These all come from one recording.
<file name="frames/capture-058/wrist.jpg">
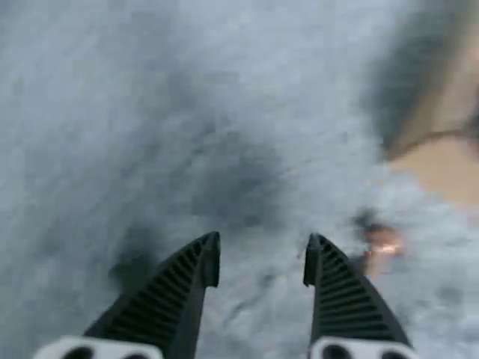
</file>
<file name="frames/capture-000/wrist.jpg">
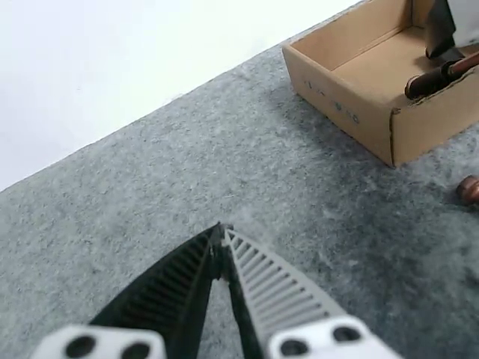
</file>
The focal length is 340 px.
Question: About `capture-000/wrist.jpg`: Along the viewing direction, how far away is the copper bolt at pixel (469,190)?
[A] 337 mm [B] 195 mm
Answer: [B] 195 mm

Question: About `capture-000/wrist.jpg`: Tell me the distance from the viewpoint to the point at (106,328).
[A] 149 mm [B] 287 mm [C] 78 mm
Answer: [C] 78 mm

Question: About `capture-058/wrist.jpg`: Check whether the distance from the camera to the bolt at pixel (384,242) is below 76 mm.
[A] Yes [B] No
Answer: [B] No

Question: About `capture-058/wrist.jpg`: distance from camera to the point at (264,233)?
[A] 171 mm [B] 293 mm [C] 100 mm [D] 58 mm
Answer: [A] 171 mm

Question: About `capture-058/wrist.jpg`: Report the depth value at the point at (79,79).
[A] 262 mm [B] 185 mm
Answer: [B] 185 mm

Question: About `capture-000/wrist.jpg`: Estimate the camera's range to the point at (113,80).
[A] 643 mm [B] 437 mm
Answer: [B] 437 mm

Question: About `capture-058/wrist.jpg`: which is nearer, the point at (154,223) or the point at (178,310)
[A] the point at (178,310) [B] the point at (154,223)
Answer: [A] the point at (178,310)

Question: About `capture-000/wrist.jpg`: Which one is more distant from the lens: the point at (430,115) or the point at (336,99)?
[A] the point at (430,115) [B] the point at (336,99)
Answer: [B] the point at (336,99)

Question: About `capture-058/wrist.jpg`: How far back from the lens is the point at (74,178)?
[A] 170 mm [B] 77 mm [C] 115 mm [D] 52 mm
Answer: [A] 170 mm

